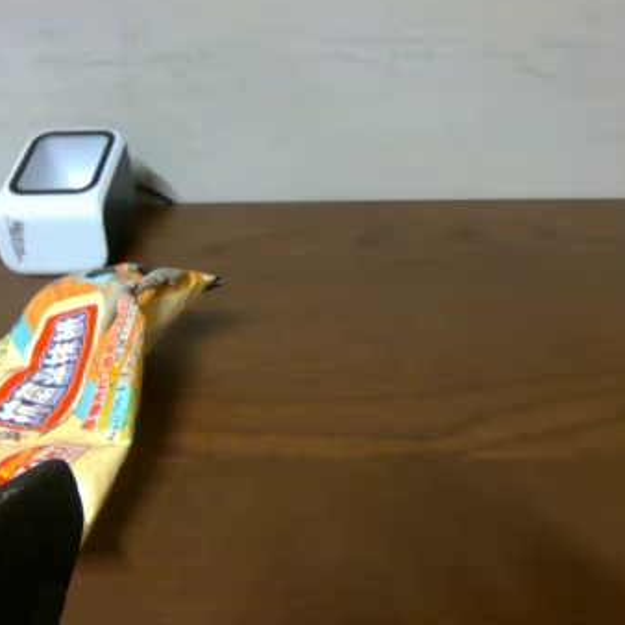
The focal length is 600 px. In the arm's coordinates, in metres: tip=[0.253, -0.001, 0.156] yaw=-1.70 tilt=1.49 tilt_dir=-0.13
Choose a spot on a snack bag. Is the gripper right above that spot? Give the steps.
Snack bag: pixel (43, 402)
Where the gripper would land: below the image
Offset right in the image: about -0.172 m
Offset up in the image: about 0.172 m
Image right, in the arm's axes = (cos(yaw), sin(yaw)) = (cos(-1.70), sin(-1.70)) = (-0.129, -0.992)
Image up, in the arm's axes = (-sin(yaw), cos(yaw)) = (0.992, -0.129)
Move = offset right * image right + offset up * image up = -0.172 * (-0.129, -0.992) + 0.172 * (0.992, -0.129) = (0.193, 0.148) m
Target = tip + move = (0.253, -0.001) + (0.193, 0.148) = (0.446, 0.147) m
Length of the move = sqrt(0.193^2 + 0.148^2) = 0.243 m
Lined up (within 0.02 m)? 0.243 >= 0.02, so no
